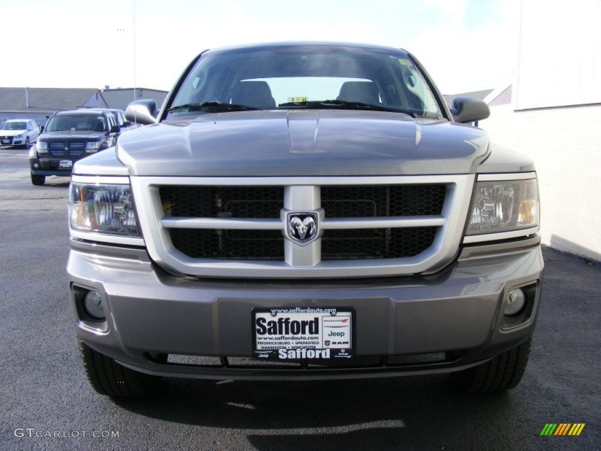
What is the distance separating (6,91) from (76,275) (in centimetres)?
7526

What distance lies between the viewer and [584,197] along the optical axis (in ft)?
20.2

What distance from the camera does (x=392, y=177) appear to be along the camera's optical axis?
2139 mm

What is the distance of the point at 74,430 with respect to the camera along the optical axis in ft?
8.45

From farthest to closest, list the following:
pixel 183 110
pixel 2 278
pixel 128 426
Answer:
pixel 2 278, pixel 183 110, pixel 128 426

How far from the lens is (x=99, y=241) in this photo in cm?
230

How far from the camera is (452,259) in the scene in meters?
2.22

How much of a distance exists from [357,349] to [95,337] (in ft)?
3.32

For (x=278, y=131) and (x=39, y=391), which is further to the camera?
(x=39, y=391)

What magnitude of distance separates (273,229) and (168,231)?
0.40 meters

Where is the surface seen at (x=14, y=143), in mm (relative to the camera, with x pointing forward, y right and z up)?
(32719, -15710, 4505)

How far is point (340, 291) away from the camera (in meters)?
2.11

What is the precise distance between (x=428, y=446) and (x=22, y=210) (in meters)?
9.17

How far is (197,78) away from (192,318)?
6.90 ft

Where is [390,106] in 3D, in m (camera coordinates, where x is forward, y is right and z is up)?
(3.38, 0.51, 0.67)

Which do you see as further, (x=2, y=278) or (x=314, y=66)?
(x=2, y=278)

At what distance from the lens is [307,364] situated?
2.21m

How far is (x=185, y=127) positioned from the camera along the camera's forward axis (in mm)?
2662

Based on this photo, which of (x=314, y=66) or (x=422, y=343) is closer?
(x=422, y=343)

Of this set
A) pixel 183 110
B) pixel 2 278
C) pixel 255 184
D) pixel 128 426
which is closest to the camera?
pixel 255 184

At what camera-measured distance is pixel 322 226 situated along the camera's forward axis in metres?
2.12

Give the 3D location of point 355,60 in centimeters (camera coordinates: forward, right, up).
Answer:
(379, 35, 105)

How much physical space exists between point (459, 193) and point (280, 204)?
0.66 meters
